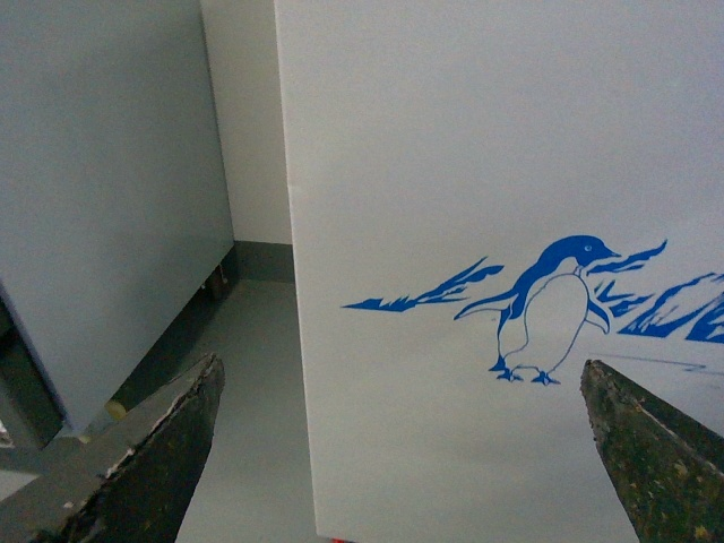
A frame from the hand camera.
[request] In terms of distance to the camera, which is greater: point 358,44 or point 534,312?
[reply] Probably point 534,312.
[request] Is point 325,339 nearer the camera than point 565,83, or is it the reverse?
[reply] That's point 565,83.
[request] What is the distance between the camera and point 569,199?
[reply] 26.2 cm or so.
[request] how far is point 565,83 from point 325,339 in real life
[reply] That's roughly 23.1 cm.
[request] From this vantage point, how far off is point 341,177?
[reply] Close to 27.5 cm.
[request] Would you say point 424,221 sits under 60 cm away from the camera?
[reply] yes
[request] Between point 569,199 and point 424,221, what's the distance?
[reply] roughly 8.5 cm
